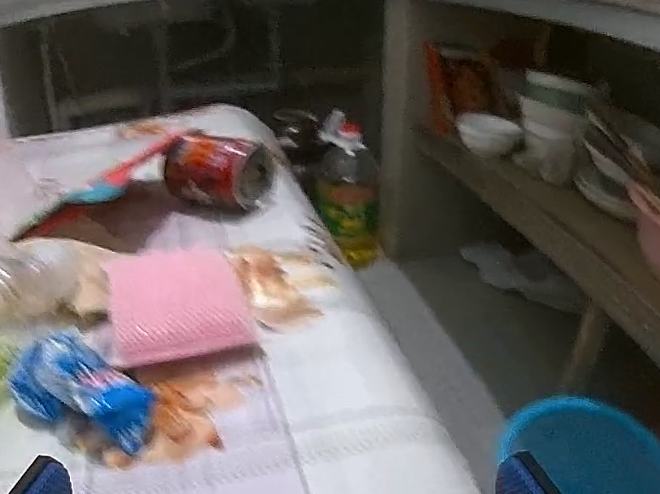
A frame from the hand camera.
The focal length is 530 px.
To grasp the red can at column 227, row 173, the gripper must open about 60 mm.
The red can at column 227, row 173 has a depth from the camera of 413 mm.
Measured end to end, the red can at column 227, row 173 is approximately 95 mm.
Of the bottle at column 345, row 180 and the blue basket at column 610, row 468, the more remote from the camera is the bottle.
